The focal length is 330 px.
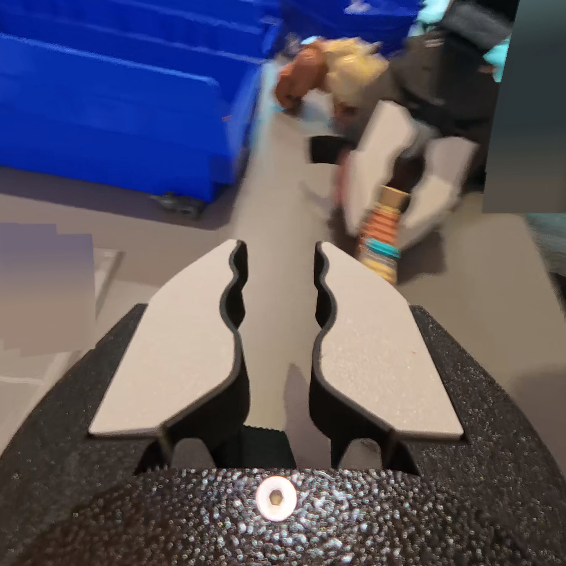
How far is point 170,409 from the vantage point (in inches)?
2.58

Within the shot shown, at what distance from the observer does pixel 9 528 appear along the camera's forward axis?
5.0 cm

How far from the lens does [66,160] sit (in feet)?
0.812

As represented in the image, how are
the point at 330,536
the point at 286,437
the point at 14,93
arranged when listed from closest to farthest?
1. the point at 330,536
2. the point at 286,437
3. the point at 14,93

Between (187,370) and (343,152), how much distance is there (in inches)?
9.07

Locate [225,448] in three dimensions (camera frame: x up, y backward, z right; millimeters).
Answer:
(-80, -163, -28)

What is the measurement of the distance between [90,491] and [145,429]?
0.012 meters

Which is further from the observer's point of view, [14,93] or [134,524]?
[14,93]

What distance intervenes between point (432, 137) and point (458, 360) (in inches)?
8.22

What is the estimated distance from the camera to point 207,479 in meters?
0.052

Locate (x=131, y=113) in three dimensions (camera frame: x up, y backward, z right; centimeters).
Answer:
(10.9, -20.8, -9.7)

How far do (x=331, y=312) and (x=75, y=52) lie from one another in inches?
8.15

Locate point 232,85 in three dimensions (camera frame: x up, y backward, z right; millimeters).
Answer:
(225, -368, -56)

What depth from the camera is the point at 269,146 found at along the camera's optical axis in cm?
34.5

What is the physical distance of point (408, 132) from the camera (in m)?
0.216

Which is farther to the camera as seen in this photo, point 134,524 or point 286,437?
point 286,437

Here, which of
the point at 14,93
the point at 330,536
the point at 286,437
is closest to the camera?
the point at 330,536

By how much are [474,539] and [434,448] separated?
0.051 ft

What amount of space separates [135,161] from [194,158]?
4.7 cm

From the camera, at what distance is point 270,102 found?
40.9cm

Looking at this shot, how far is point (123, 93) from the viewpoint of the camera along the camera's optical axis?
0.646 feet

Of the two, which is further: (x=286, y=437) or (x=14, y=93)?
(x=14, y=93)

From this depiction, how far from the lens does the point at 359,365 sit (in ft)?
0.247
